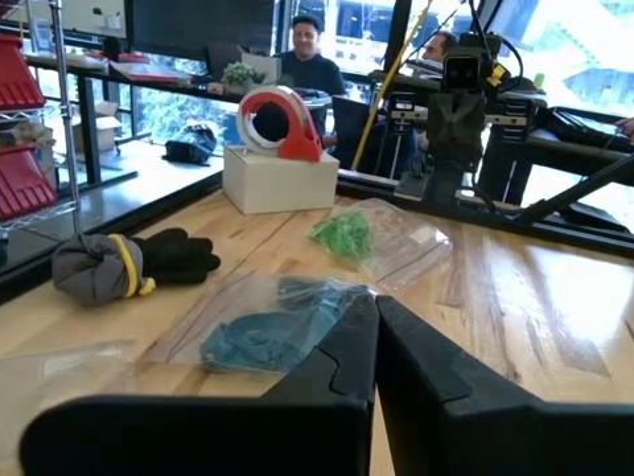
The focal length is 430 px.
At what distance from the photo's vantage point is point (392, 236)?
609 millimetres

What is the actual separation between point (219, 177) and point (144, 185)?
2760mm

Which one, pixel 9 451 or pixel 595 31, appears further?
pixel 595 31

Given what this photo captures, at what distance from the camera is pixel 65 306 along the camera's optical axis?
0.393 m

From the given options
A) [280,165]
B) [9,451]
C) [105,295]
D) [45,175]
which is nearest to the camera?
[9,451]

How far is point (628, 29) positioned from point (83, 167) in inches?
142.41

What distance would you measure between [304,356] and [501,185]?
3.359 feet

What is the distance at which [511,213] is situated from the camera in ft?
2.377

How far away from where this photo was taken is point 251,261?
0.506 meters

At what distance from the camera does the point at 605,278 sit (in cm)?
55.7

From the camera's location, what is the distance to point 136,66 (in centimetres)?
245.2

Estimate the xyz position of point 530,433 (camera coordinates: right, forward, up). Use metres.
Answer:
(0.019, 0.037, -0.018)

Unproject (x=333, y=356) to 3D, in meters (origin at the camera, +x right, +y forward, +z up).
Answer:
(0.003, 0.071, -0.020)

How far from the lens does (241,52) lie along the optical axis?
8.224ft

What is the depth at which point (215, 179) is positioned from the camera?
0.738 m

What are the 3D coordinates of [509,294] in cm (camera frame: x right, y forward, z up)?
(22.5, 48.8, -6.6)

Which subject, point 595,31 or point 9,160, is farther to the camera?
point 595,31

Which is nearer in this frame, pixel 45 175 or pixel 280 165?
pixel 280 165

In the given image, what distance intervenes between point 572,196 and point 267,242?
0.557 metres

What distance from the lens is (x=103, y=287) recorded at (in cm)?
38.7

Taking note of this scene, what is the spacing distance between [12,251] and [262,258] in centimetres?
157.5

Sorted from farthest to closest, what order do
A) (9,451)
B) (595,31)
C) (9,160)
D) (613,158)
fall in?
(595,31) → (9,160) → (613,158) → (9,451)

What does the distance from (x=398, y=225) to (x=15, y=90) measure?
4.505 ft
